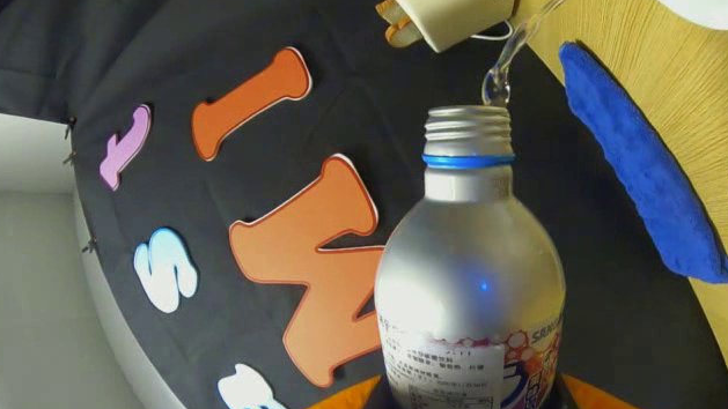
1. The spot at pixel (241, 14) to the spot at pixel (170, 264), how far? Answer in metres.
Straight line: 0.654 meters.
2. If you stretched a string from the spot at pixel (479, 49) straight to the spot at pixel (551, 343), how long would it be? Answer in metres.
0.589 meters or so.
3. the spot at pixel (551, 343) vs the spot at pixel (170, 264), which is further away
It would be the spot at pixel (170, 264).
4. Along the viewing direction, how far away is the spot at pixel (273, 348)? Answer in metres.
About 0.706 meters.
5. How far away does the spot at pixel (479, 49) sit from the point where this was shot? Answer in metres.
It's roughly 0.552 meters from the lens.
